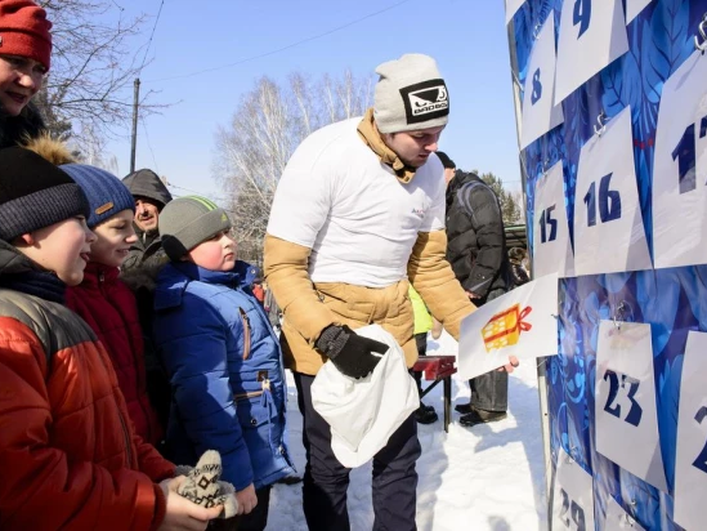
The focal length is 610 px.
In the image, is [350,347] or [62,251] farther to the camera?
[350,347]

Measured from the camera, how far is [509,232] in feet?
46.0

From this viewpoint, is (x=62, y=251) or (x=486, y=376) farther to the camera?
(x=486, y=376)

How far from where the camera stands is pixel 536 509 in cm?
302

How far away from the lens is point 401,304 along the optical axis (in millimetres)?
2341

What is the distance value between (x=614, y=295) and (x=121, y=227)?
1448 mm

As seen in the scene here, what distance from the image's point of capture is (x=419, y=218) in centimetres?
235

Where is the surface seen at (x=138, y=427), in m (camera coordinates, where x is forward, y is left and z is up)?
(1.93, 0.68, -0.51)

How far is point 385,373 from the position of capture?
82.5 inches

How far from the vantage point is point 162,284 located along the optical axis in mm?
2136

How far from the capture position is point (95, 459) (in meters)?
1.29

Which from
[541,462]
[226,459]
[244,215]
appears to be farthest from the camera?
[244,215]

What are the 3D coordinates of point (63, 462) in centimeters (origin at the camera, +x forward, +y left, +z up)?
(113, 53, -36)

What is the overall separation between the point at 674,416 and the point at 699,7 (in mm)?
776

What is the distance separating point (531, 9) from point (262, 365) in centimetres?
152

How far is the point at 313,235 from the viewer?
7.05ft

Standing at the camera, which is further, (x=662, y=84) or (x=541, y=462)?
(x=541, y=462)

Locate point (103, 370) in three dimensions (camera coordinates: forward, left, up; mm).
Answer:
(1356, 552, -232)

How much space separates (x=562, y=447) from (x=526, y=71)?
128 cm

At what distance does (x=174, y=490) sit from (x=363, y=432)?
0.85m

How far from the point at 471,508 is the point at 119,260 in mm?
2206

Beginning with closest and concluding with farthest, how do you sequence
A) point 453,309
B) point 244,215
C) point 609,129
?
1. point 609,129
2. point 453,309
3. point 244,215

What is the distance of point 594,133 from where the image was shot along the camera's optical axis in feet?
5.12
